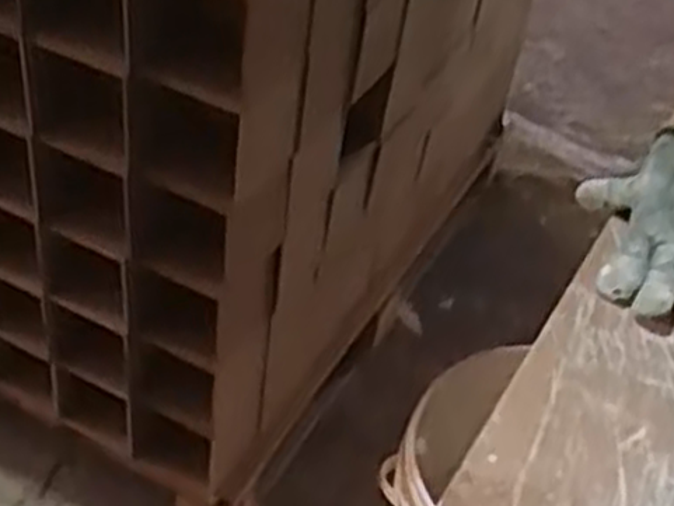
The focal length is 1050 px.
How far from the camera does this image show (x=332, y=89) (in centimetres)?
103.1

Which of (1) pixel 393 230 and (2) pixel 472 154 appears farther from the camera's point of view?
(2) pixel 472 154

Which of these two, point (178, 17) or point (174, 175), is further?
point (174, 175)

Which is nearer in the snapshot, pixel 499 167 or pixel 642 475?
pixel 642 475

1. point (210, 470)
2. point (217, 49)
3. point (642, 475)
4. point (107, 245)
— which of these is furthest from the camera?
point (210, 470)

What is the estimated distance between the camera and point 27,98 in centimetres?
98.6

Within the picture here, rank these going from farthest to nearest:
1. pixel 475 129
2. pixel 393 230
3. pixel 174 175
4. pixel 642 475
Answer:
1. pixel 475 129
2. pixel 393 230
3. pixel 174 175
4. pixel 642 475

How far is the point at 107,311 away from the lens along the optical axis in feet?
3.643

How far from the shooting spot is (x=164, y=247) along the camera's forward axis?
1013 millimetres

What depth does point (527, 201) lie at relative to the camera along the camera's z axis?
1932 mm

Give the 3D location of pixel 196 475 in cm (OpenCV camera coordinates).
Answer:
(-16.4, 26.1, 122.5)

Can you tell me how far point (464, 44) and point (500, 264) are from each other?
528 millimetres

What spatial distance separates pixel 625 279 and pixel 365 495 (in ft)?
2.496

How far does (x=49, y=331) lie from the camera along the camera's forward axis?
1.195 metres

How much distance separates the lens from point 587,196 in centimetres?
79.1

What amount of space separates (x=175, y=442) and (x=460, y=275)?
0.713 m

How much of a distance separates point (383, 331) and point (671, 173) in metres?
0.881

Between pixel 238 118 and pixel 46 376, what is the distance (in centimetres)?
55.2

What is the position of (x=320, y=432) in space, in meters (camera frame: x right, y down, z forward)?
(-0.024, 0.252, 1.477)

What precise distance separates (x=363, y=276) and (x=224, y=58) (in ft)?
2.112

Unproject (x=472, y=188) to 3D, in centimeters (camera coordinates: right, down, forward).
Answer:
(22.8, -10.9, 177.6)

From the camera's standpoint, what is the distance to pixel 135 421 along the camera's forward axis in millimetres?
1220

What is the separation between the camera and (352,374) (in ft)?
5.155
